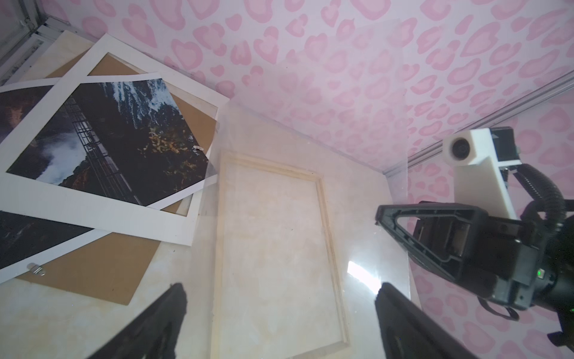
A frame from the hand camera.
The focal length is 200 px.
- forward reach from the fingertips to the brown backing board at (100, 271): 6.2 inches
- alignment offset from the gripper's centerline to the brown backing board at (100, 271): 10.7 inches left; 6.6 inches down
